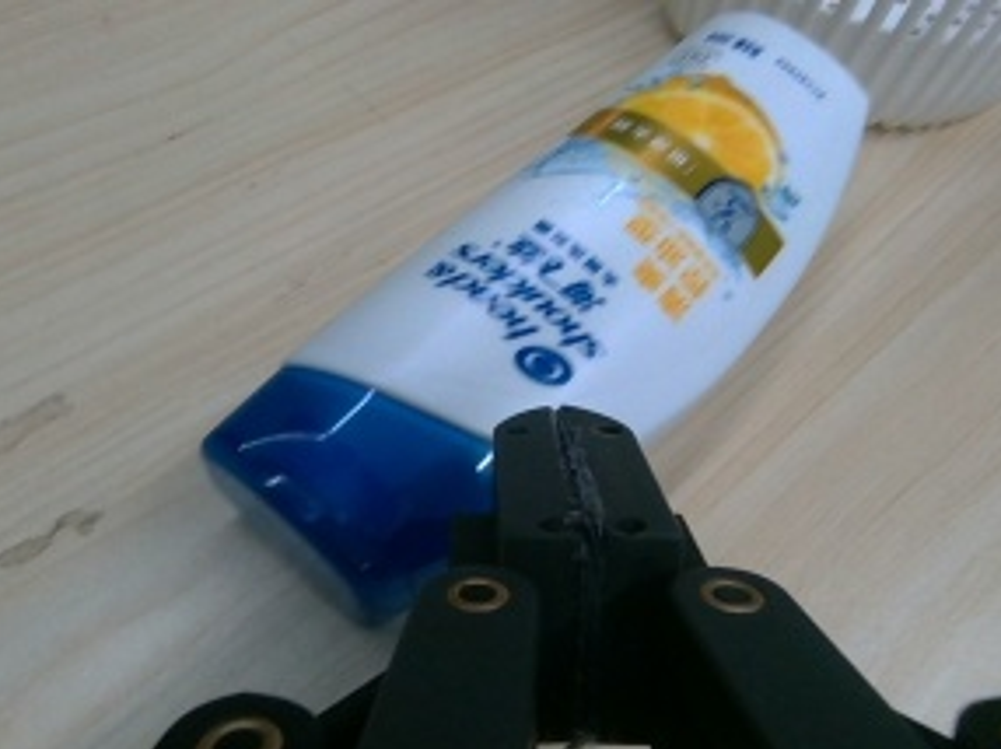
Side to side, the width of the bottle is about 5.4 cm.
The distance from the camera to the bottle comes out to 13.6 cm.
